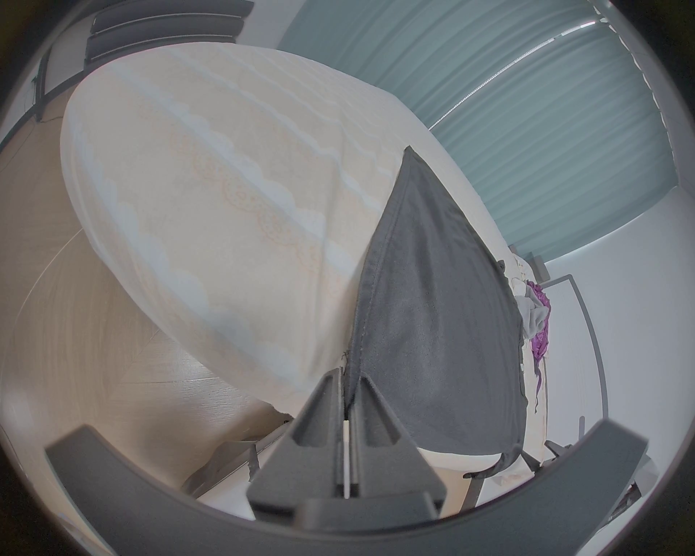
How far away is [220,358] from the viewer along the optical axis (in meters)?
0.08

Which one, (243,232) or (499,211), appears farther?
(499,211)

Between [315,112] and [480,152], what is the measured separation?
166.6cm

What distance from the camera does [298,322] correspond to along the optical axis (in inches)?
3.81

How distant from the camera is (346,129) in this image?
0.672ft

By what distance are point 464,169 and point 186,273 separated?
184.8 cm

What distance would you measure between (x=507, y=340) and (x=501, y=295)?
4.27 inches

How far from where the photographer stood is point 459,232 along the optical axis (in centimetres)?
30.4

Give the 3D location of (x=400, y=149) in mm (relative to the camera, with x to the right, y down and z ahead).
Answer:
(98, -238, 299)

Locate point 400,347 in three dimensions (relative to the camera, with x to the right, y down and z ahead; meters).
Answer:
(0.039, 0.051, 0.131)

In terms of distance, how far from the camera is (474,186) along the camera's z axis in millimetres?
1348

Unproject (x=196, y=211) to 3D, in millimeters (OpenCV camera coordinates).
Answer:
(-79, -35, 79)

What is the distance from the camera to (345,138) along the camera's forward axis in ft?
0.62

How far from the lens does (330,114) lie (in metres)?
0.20

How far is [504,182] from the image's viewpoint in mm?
1189

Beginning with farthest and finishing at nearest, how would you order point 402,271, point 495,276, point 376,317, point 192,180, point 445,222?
point 495,276
point 445,222
point 402,271
point 376,317
point 192,180

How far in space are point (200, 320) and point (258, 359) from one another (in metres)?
0.04

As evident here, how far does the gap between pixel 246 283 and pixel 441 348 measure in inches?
6.74

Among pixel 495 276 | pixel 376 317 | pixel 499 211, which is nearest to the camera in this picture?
pixel 376 317

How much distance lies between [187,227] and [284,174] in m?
0.07

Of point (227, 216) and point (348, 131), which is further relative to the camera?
point (348, 131)

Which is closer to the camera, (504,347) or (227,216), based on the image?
(227,216)

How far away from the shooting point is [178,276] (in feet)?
0.24
